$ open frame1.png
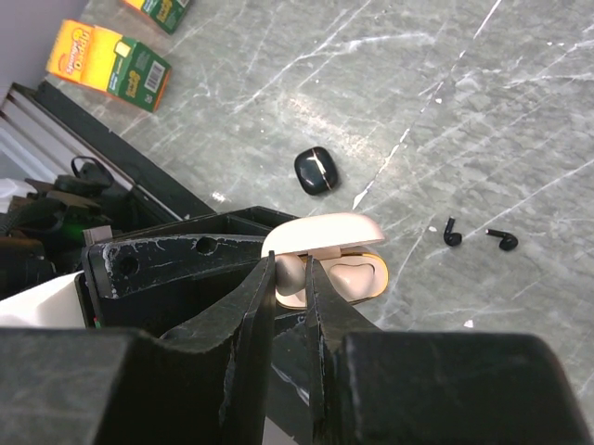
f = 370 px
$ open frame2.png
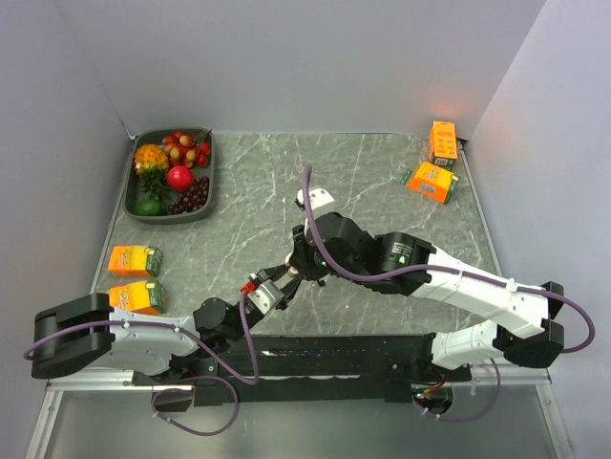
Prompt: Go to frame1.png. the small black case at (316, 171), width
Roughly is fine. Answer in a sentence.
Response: The true width of the small black case at (316, 171) is 5 cm.

